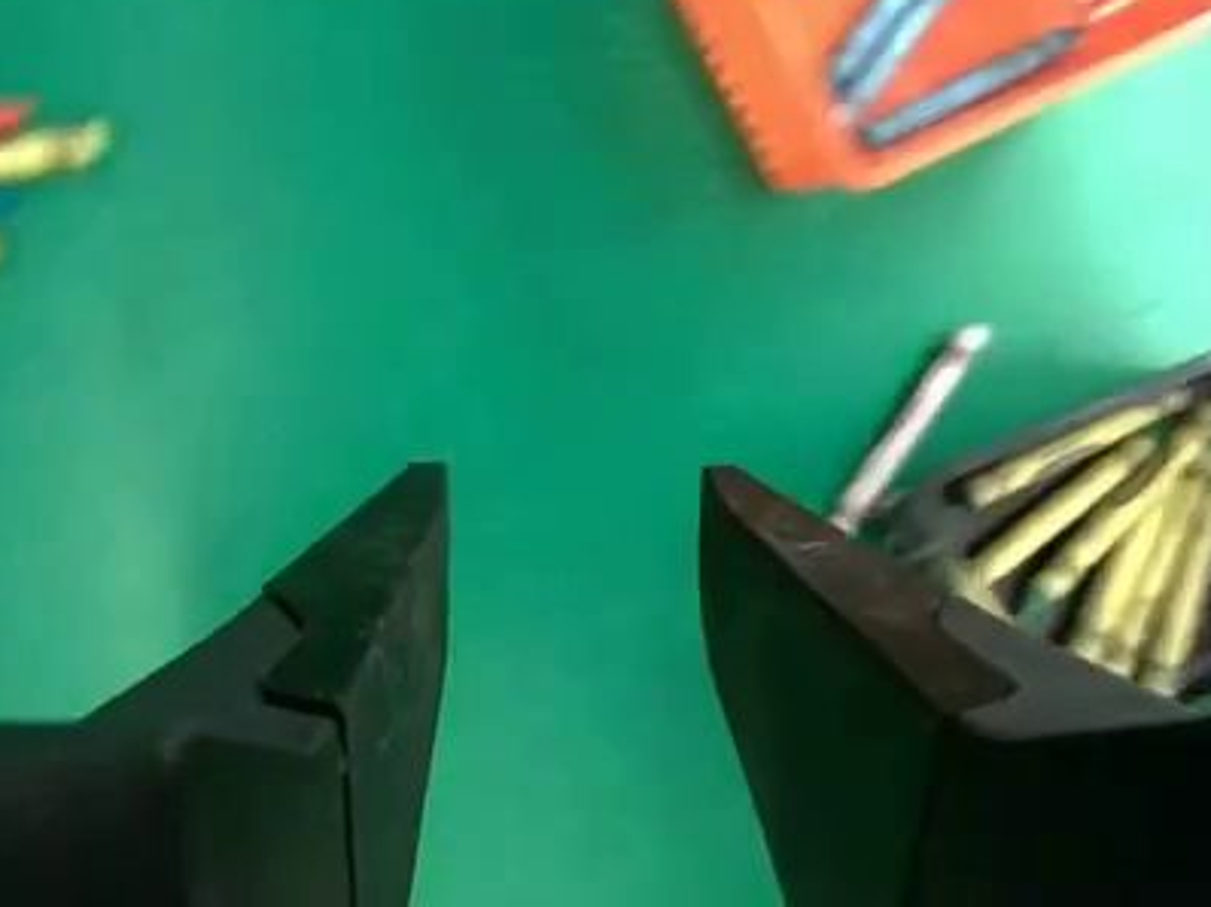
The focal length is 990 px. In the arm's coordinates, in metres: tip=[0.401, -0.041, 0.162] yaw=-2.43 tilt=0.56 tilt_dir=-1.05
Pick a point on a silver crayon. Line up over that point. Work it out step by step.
Silver crayon: pixel (908, 421)
Spot straight below the gripper: (474, 537)
Error right in the image ≈ 0.127 m
Error up in the image ≈ 0.033 m
Image right, in the arm's axes = (cos(yaw), sin(yaw)) = (cos(-2.43), sin(-2.43)) = (-0.757, -0.653)
Image up, in the arm's axes = (-sin(yaw), cos(yaw)) = (0.653, -0.757)
Move = error right * image right + error up * image up = 0.127 * (-0.757, -0.653) + 0.033 * (0.653, -0.757) = (-0.075, -0.108) m
Target = tip + move = (0.401, -0.041) + (-0.075, -0.108) = (0.326, -0.149) m
Distance to move = sqrt((-0.075)^2 + (-0.108)^2) = 0.131 m
Lined up already (within 0.02 m)? 0.131 >= 0.02, so no
